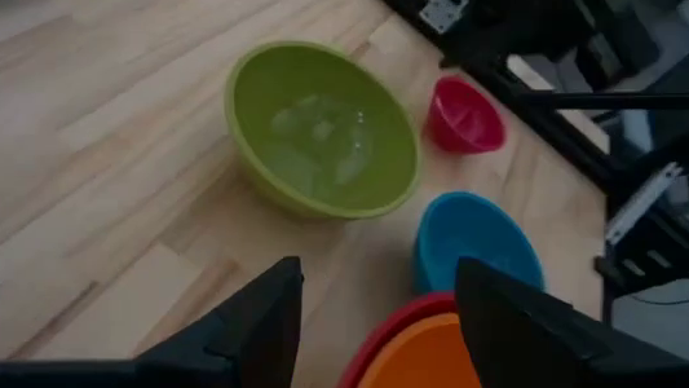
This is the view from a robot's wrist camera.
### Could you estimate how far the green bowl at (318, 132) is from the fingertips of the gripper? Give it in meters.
Looks like 0.355 m.

